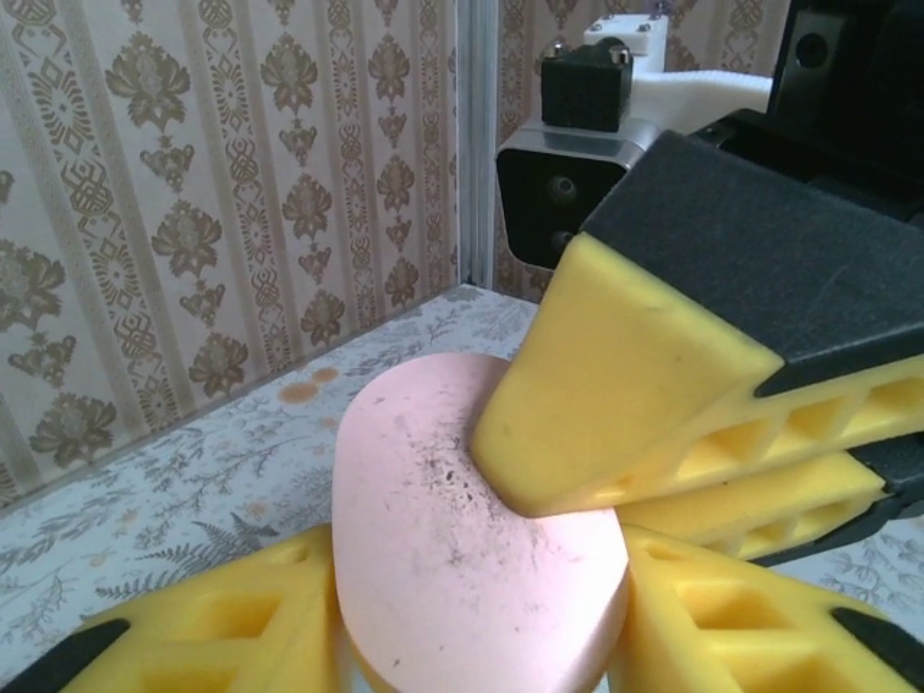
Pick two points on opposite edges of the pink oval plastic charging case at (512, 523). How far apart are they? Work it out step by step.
True size ≈ 3.8 cm
Endpoints: (332, 523), (617, 523)
Apparent size = 617 − 332 = 285 px
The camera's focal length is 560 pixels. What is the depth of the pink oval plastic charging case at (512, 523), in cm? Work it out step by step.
Distance from the camera = focal length × true size / apparent size = 560 × 3.8 / 285 = 7.5 cm
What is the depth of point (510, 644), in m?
0.065
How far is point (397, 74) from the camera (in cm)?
67.5
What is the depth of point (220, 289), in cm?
56.9
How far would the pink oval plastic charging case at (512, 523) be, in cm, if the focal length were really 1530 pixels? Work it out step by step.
Distance from the camera = focal length × true size / apparent size = 1530 × 3.8 / 285 = 20.4 cm
